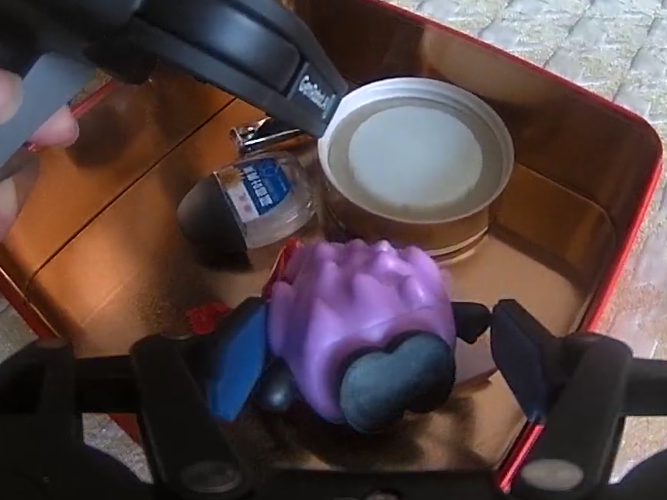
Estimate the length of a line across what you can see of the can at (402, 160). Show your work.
Physical span: about 7.3 cm
Edges: (320, 139), (505, 187)
Apparent span = sqrt((505 - 320)^2 + (187 - 139)^2) = 191 px
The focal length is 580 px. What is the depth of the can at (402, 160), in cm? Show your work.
Depth = focal length * physical span / apparent span = 580 * 7.3 / 191 = 22.2 cm
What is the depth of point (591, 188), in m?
0.227
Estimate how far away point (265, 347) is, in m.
0.127
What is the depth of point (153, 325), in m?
0.197
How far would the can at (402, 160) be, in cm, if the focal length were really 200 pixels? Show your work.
Depth = focal length * physical span / apparent span = 200 * 7.3 / 191 = 7.6 cm
